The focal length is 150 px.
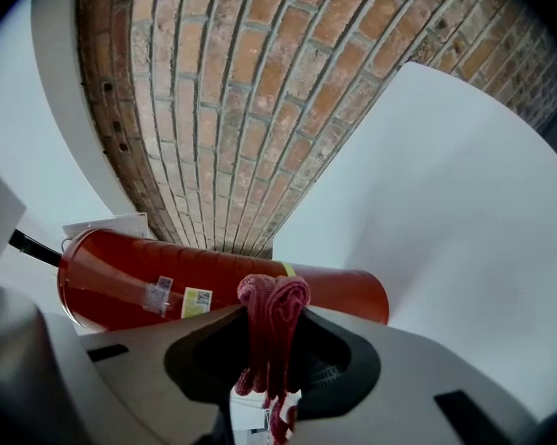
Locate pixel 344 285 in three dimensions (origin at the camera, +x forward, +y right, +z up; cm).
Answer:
(16.9, 8.2, -7.7)

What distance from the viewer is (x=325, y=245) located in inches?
13.84

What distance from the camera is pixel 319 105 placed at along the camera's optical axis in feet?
0.920

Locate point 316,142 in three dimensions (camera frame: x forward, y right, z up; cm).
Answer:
(35.8, 9.7, 20.4)

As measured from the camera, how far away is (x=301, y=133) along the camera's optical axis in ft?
1.117

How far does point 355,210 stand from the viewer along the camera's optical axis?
0.925 ft

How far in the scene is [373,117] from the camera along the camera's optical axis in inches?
10.26

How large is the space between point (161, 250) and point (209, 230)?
0.679 m

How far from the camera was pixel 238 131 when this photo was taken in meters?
0.337

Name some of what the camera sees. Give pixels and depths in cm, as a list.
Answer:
- red cloth (270, 328): 7.7 cm

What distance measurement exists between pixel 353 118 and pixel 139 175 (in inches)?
27.36

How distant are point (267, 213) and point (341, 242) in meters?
0.374

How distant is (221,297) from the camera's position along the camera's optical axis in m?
0.113

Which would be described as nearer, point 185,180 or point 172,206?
point 185,180

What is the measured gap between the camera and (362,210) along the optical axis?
10.41 inches

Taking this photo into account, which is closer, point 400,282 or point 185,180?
point 400,282

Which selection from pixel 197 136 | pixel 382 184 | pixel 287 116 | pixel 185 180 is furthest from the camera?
pixel 185 180

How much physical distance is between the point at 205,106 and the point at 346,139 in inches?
13.52
